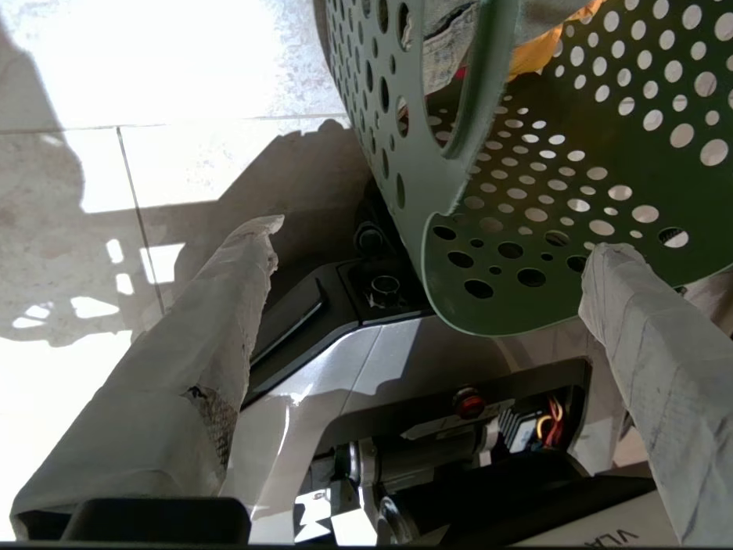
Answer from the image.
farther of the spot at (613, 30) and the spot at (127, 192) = the spot at (127, 192)
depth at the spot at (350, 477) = 463 mm
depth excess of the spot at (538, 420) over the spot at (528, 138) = 84 mm
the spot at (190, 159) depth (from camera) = 517 mm
